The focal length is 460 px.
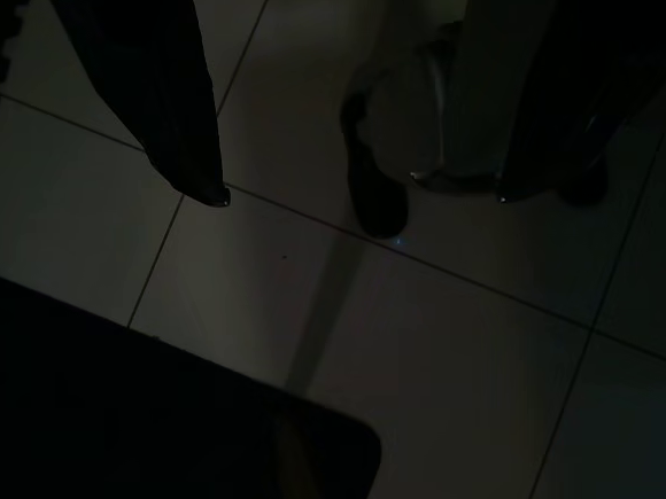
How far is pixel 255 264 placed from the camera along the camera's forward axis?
24.34 inches

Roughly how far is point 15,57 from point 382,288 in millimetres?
598

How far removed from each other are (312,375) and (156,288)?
243mm

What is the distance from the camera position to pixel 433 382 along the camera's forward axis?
0.612 meters

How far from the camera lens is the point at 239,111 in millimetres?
626

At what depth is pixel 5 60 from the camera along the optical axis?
0.617m

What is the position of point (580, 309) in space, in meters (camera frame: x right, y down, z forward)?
(0.332, 0.080, 0.615)

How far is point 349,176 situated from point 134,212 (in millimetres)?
299

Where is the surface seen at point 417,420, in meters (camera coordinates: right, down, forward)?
(0.113, 0.229, 0.611)

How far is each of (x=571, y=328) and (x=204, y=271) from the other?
49.9 centimetres

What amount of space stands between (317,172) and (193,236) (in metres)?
0.191

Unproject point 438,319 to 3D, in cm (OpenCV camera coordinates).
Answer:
(14.0, 9.4, 61.3)

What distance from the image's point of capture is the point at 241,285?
0.617m

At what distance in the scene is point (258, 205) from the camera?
62.2cm

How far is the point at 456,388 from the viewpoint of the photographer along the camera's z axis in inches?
24.11

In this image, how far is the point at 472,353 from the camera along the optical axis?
61.3cm

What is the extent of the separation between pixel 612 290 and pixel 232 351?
20.39 inches

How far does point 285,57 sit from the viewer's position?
62.5cm
